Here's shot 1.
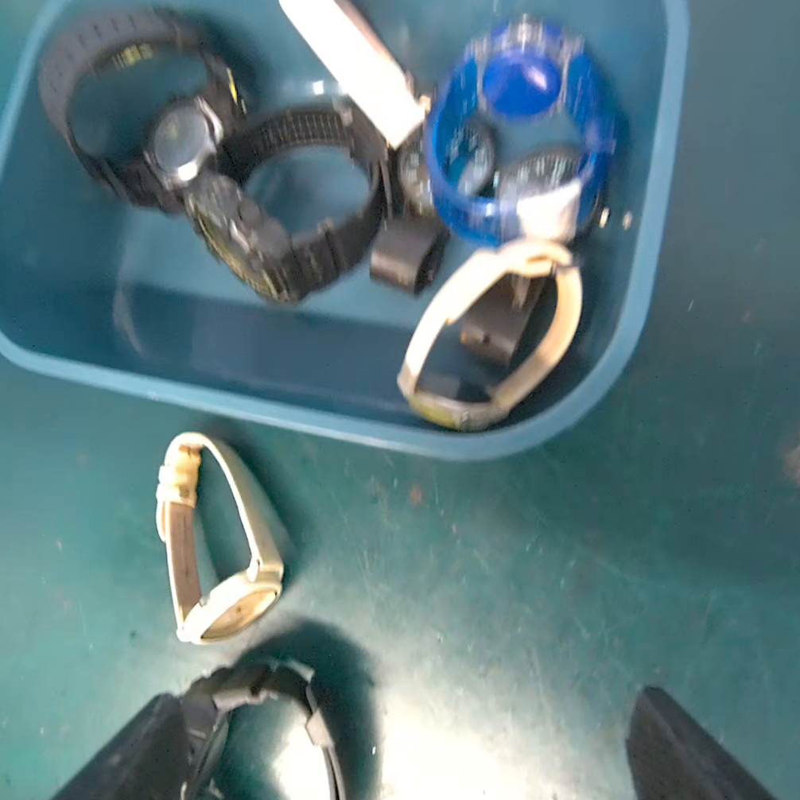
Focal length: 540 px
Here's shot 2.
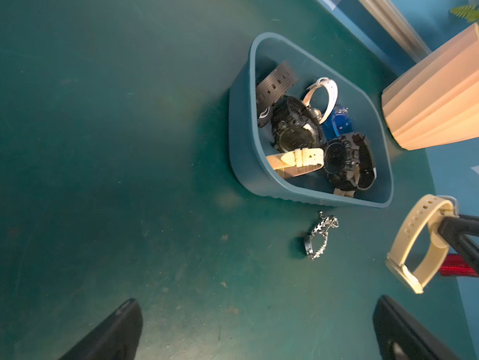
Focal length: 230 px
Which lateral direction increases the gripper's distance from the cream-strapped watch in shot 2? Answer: left
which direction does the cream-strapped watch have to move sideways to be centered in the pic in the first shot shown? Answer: right
